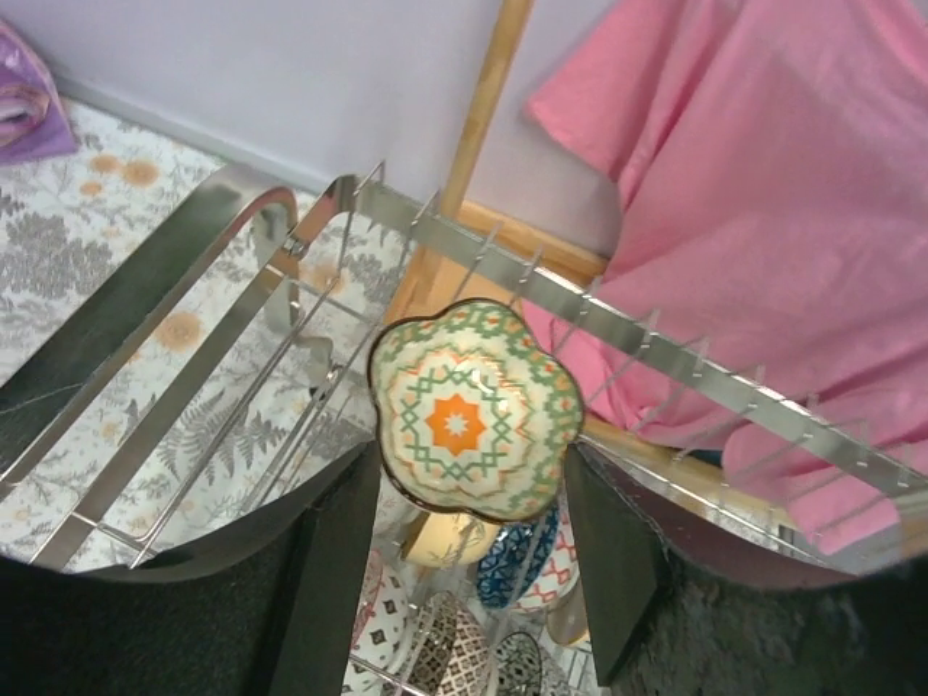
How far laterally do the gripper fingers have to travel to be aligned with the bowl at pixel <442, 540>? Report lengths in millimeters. Left by 21 millimeters
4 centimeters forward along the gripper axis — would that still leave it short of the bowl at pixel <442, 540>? Yes
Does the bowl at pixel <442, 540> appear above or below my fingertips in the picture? Below
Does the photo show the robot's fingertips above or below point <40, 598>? Above
